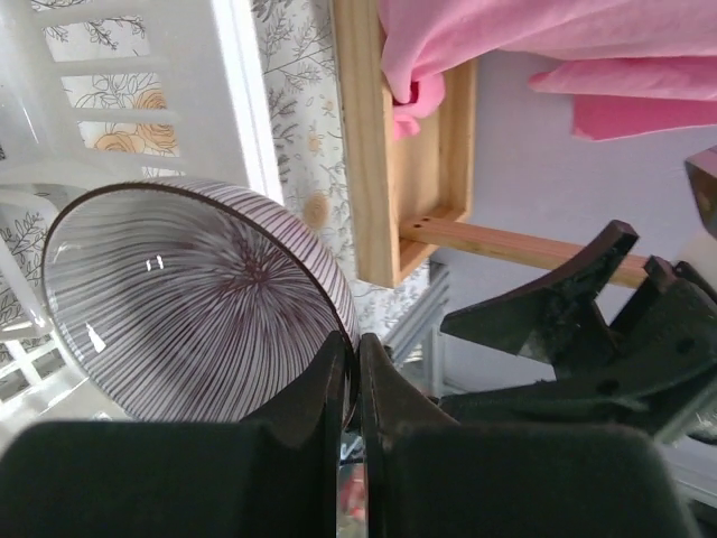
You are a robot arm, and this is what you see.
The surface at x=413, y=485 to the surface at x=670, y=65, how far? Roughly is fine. 22 inches
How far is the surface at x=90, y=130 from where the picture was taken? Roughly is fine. 10 inches
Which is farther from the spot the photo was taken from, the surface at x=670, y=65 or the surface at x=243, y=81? The surface at x=670, y=65
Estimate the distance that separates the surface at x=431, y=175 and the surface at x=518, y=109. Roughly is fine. 6 inches
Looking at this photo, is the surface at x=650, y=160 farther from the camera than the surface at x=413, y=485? Yes
